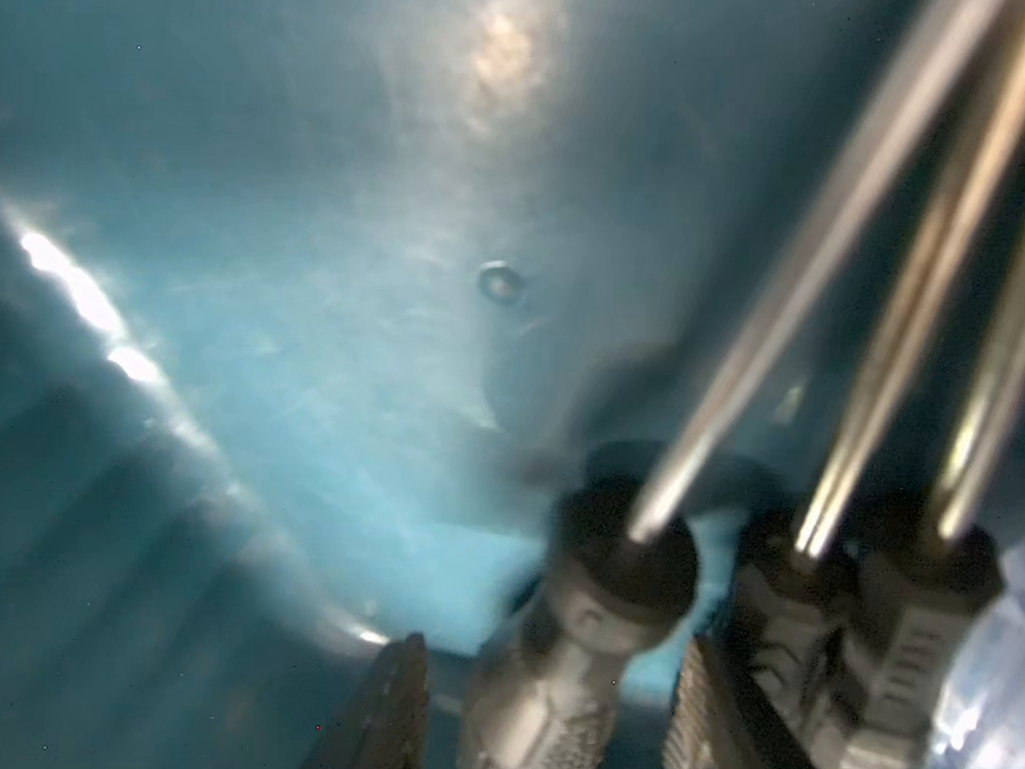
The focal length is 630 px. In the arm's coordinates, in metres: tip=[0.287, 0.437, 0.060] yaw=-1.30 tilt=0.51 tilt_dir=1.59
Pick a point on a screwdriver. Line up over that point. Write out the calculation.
Screwdriver: pixel (561, 678)
Going straight down, the gripper lands at: (565, 671)
Gap right in the image ≈ -0.001 m
Gap up in the image ≈ -0.002 m
Image right, in the arm's axes = (cos(yaw), sin(yaw)) = (cos(-1.30), sin(-1.30)) = (0.267, -0.964)
Image up, in the arm's axes = (-sin(yaw), cos(yaw)) = (0.964, 0.267)
Move = gap right * image right + gap up * image up = -0.001 * (0.267, -0.964) + (-0.002) * (0.964, 0.267) = (-0.002, 0.000) m
Goal = tip + move = (0.287, 0.437) + (-0.002, 0.000) = (0.285, 0.437) m
Length of the move = sqrt((-0.002)^2 + 0.000^2) = 0.002 m
Lined up already (within 0.02 m)? 0.002 < 0.02, so yes
